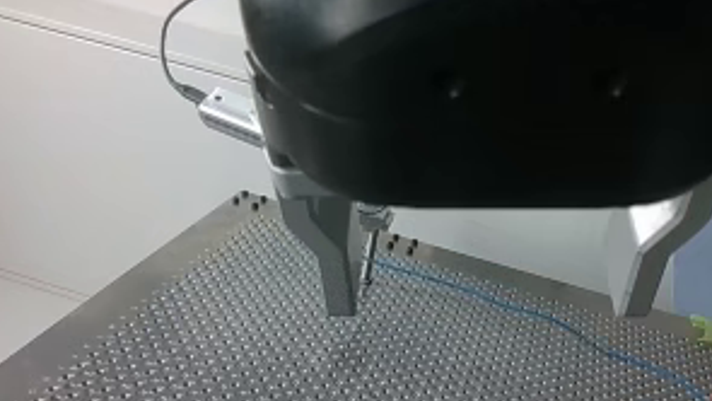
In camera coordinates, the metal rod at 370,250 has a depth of 36.8in.
